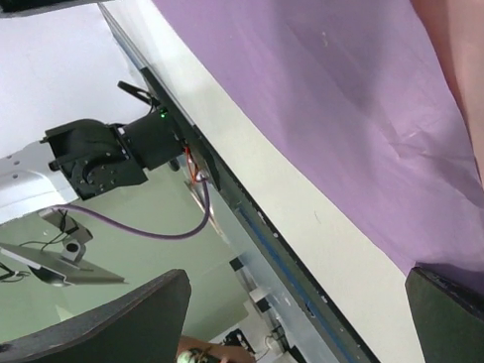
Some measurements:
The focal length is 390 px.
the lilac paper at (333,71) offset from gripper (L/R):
0.012 m right
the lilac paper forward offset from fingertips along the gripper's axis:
0.035 m
